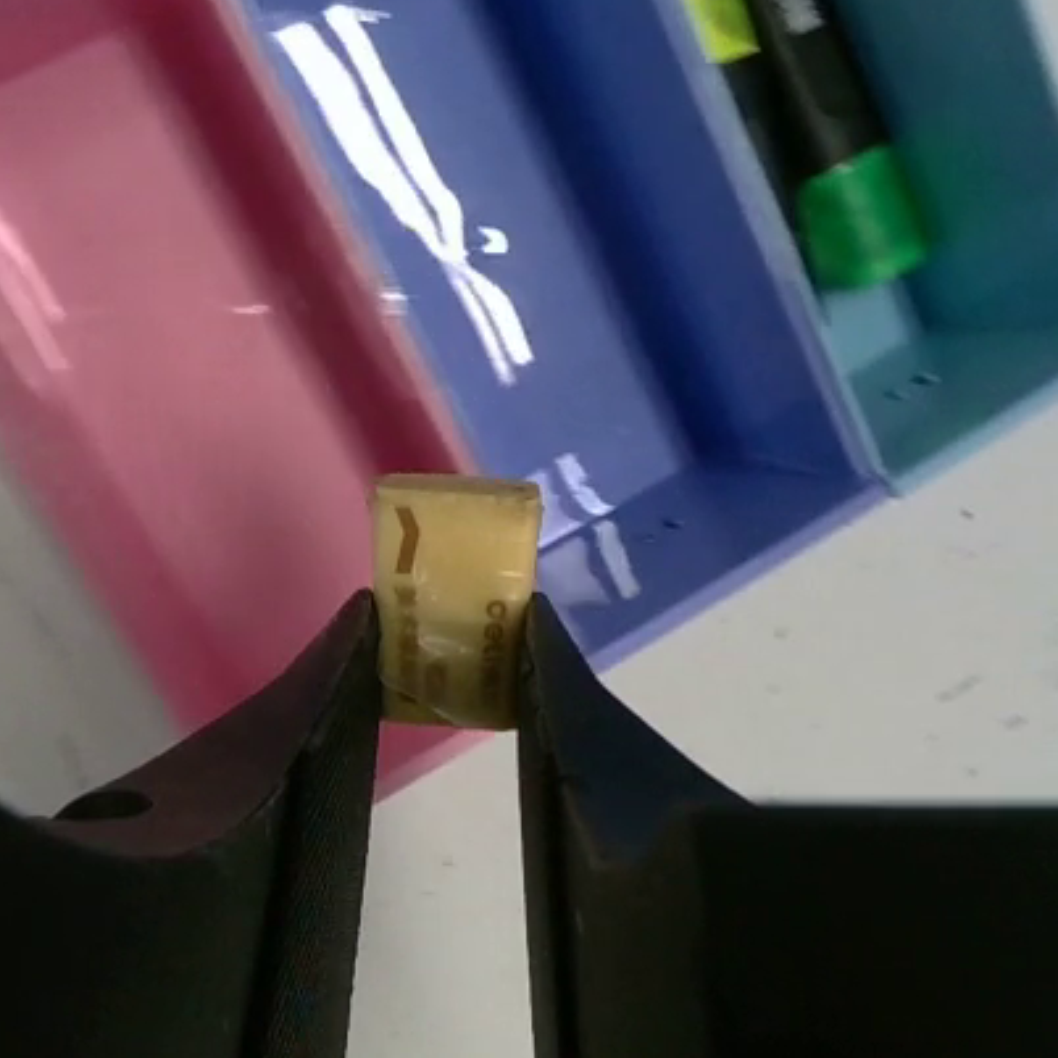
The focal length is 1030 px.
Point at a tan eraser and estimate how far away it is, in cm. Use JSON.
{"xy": [456, 538], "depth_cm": 13.9}
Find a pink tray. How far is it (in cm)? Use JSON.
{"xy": [40, 117], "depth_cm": 23.3}
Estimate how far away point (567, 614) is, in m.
0.230
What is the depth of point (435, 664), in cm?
14.0
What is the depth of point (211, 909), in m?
0.062
